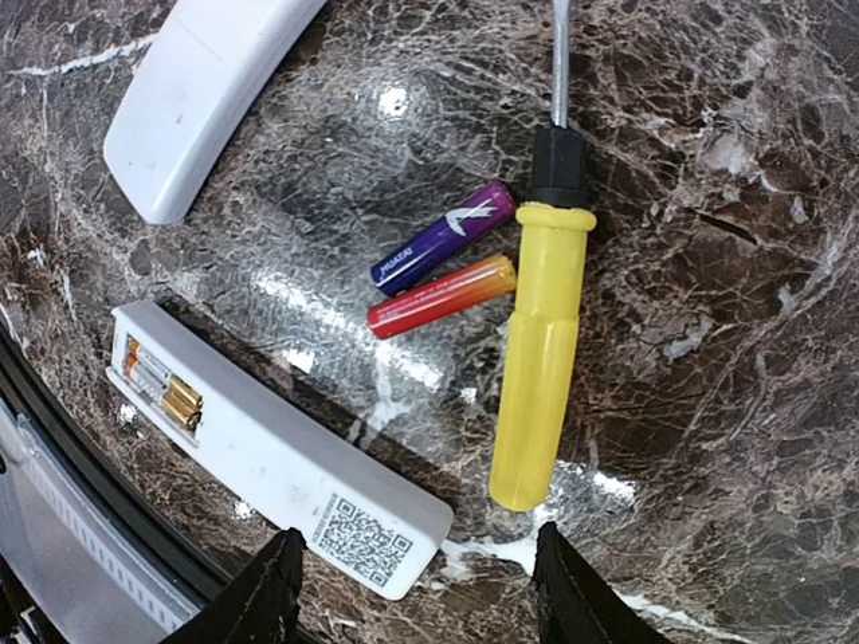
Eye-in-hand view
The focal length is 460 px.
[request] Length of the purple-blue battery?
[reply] 4.2 centimetres
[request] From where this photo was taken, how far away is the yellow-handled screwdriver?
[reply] 9.7 centimetres
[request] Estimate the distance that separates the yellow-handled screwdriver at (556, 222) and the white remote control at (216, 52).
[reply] 11.5 centimetres
